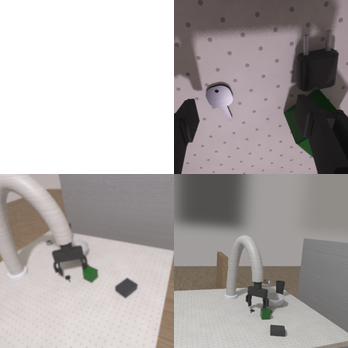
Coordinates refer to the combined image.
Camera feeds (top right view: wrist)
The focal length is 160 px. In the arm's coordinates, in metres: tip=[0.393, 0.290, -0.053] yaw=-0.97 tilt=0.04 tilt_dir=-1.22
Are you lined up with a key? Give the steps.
Key: pixel (220, 98)
Spot straight below the gripper: (245, 92)
Error right in the picture ≈ -0.025 m
Error up in the picture ≈ -0.003 m
Picture right, in the arm's axes = (cos(yaw), sin(yaw)) = (cos(-0.97), sin(-0.97)) = (0.565, -0.825)
Picture up, in the arm's axes = (-sin(yaw), cos(yaw)) = (0.825, 0.565)
Move = error right × picture right + error up × picture up = -0.025 × (0.565, -0.825) + (-0.003) × (0.825, 0.565) = (-0.017, 0.019) m
New position = tip + move = (0.393, 0.290) + (-0.017, 0.019) = (0.376, 0.309) m
Length of the move = √((-0.017)² + 0.019²) = 0.025 m
Lined up (within 0.02 m)? 0.025 ≥ 0.02, so no
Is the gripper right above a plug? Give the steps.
Plug: pixel (317, 66)
Spot straight below the gripper: (245, 92)
Error right in the picture ≈ 0.061 m
Error up in the picture ≈ 0.034 m
Picture right, in the arm's axes = (cos(yaw), sin(yaw)) = (cos(-0.97), sin(-0.97)) = (0.565, -0.825)
Picture up, in the arm's axes = (-sin(yaw), cos(yaw)) = (0.825, 0.565)
Move = error right × picture right + error up × picture up = 0.061 × (0.565, -0.825) + 0.034 × (0.825, 0.565) = (0.063, -0.031) m
New position = tip + move = (0.393, 0.290) + (0.063, -0.031) = (0.456, 0.259) m
Length of the move = √(0.063² + (-0.031)²) = 0.070 m
Lined up (within 0.02 m)? 0.070 ≥ 0.02, so no
